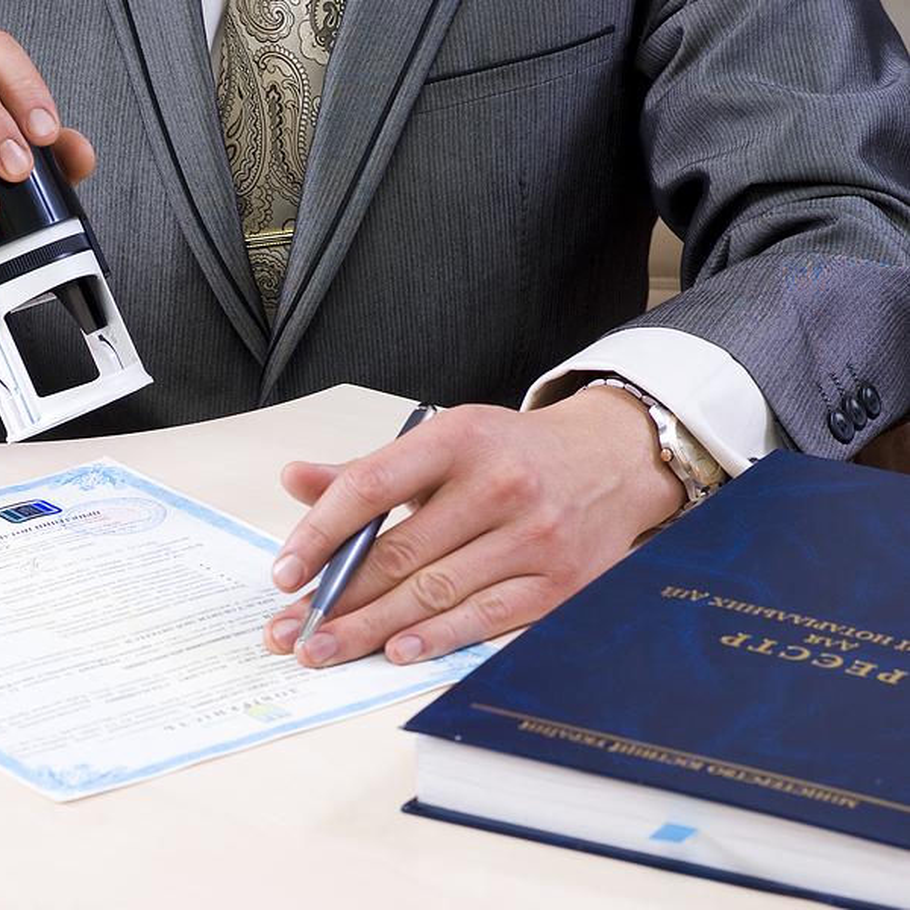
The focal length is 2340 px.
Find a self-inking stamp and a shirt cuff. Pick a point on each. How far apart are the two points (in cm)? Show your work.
Self-inking stamp: pixel (20, 281), depth ~ 92.5 cm
Shirt cuff: pixel (680, 389), depth ~ 96.4 cm
Gap across the image ~ 27.1 cm
Depth gap = 96.4 - 92.5 = 3.9 cm
Total distance = sqrt(gap across the image**2 + depth gap**2) = sqrt(27.1**2 + 3.9**2) = 27.4 cm
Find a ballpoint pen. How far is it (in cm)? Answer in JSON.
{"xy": [352, 551], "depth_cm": 84.8}
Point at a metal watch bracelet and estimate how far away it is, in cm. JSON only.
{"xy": [675, 446], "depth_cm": 94.7}
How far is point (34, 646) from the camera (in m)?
0.836
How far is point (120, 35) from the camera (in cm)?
125.0
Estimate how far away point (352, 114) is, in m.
1.247
